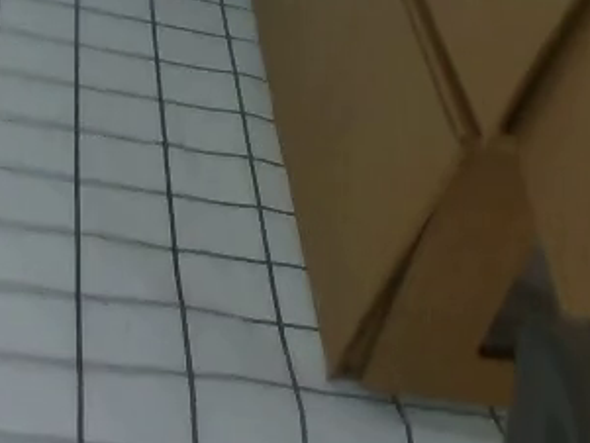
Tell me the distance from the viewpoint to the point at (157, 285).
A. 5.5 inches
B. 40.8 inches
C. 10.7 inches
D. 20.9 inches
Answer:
D
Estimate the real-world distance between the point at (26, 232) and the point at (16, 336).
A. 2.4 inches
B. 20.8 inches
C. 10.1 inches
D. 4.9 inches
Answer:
A
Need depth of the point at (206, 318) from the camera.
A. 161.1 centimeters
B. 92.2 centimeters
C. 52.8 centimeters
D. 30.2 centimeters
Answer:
C
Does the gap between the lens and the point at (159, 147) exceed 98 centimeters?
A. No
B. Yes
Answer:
A
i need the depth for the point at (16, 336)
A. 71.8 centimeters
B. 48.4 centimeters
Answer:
B
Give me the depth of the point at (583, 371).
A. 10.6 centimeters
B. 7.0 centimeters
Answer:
A
